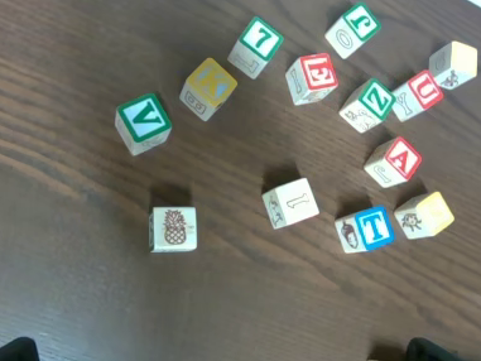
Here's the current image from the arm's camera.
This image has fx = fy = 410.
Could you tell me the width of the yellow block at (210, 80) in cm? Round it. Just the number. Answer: 3
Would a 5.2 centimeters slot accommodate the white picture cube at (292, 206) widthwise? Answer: Yes.
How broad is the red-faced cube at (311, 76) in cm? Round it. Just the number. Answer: 4
